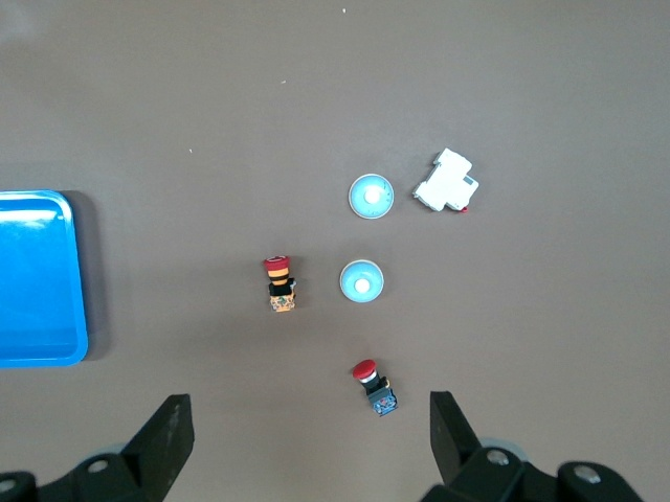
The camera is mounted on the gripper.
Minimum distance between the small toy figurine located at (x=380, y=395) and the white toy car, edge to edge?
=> 238 millimeters
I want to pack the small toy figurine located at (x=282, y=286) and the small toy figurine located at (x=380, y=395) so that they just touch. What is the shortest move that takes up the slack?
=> 130 millimeters
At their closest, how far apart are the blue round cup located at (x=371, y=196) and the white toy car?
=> 29 millimeters
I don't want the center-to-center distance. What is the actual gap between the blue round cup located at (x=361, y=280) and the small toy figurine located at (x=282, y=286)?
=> 67 millimeters
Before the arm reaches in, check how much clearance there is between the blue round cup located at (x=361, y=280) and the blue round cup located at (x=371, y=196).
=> 60 millimeters
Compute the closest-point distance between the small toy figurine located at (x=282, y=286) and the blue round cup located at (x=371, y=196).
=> 114 millimeters
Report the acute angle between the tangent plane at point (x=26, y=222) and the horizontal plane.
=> 2°
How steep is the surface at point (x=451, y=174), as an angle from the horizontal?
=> 1°
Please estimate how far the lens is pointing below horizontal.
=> 83°
